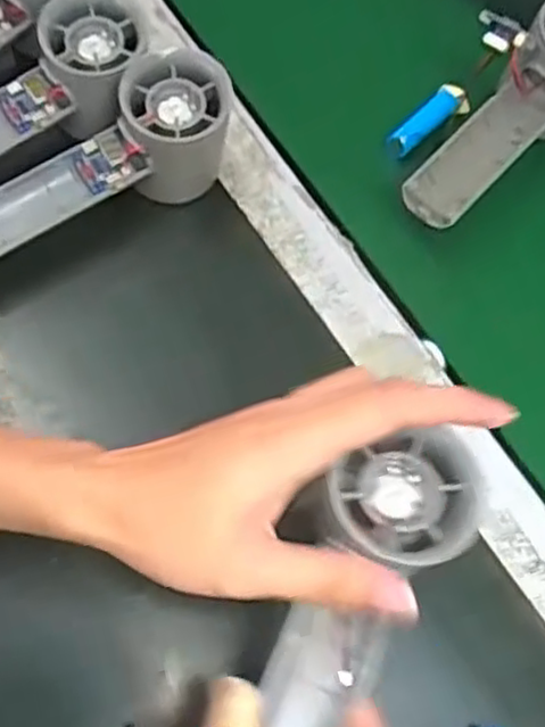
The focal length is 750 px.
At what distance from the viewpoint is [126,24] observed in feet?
1.372

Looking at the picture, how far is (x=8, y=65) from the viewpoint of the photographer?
419 mm

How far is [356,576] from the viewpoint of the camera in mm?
265

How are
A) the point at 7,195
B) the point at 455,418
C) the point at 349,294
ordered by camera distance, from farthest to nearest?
1. the point at 349,294
2. the point at 7,195
3. the point at 455,418

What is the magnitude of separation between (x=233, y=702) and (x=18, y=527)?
0.114m

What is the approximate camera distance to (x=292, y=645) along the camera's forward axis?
0.269 meters

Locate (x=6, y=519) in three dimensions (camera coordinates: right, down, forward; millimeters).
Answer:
(-109, 64, 288)

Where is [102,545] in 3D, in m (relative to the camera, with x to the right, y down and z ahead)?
(-0.065, 0.070, 0.274)

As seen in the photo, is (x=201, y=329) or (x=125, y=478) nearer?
(x=125, y=478)

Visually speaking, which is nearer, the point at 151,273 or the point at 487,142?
the point at 151,273

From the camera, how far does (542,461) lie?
638mm

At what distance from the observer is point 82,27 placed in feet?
1.356

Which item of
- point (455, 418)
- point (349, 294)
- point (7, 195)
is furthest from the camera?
point (349, 294)

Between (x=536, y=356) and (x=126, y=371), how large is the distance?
365 mm

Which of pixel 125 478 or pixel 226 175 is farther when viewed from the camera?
pixel 226 175

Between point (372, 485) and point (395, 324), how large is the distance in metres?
0.156

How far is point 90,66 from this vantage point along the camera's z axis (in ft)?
1.325

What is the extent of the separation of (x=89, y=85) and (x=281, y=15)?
2.318 ft

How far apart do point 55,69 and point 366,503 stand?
0.276 meters

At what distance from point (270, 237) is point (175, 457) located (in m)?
0.194

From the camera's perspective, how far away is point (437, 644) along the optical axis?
38.1 centimetres

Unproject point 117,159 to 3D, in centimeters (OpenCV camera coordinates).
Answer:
(-8.2, -10.3, 39.7)

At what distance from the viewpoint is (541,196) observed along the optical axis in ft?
2.082
